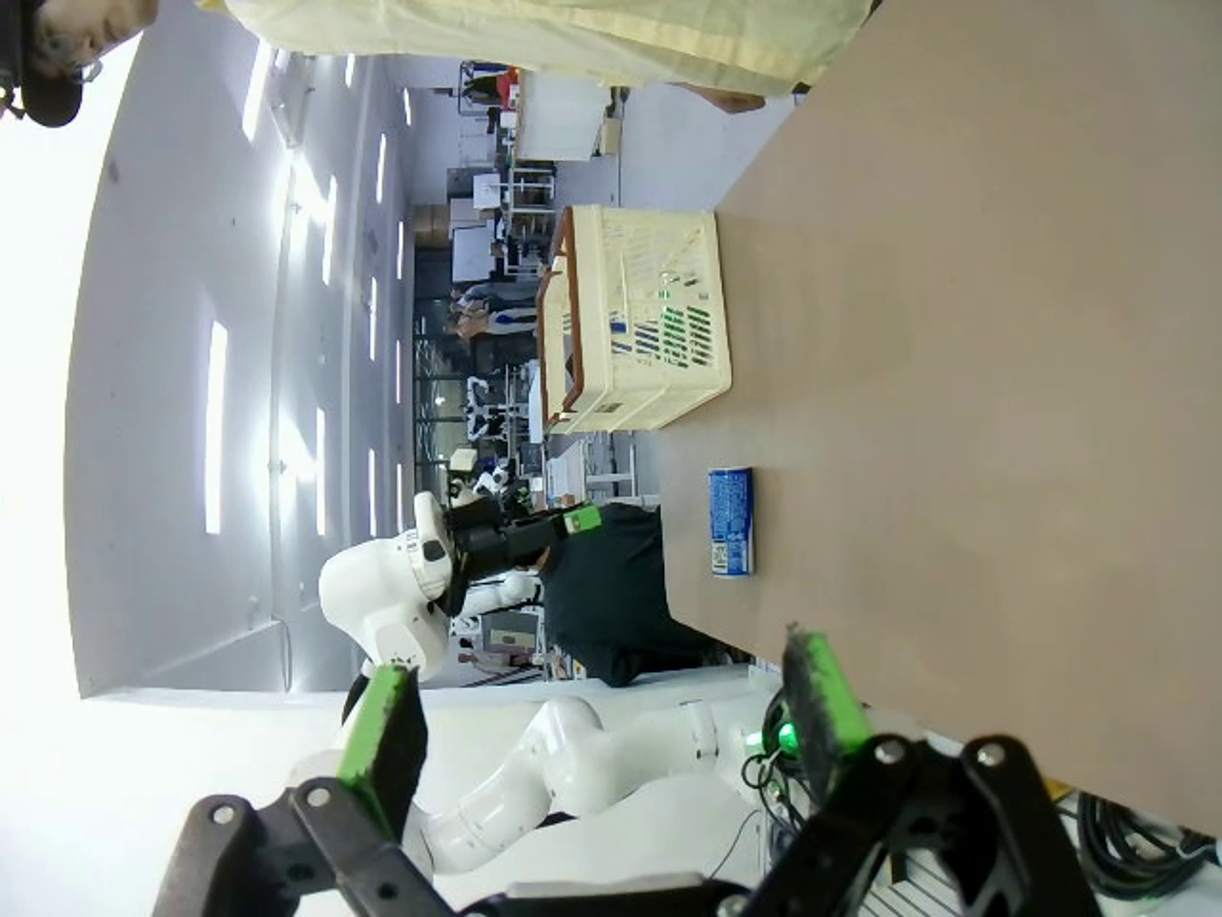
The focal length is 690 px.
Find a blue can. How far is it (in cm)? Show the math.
Pixel: (730, 522)
Edge pixels: (731, 469), (731, 575)
Apparent size = 575 - 469 = 106 px
Real size ≈ 13.1 cm
Depth = focal length × real size / apparent size = 690 × 13.1 / 106 = 85.3 cm
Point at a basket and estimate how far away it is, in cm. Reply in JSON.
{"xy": [642, 318], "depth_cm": 85.4}
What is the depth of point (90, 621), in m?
1.863
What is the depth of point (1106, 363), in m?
0.314
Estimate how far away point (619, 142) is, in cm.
483.8
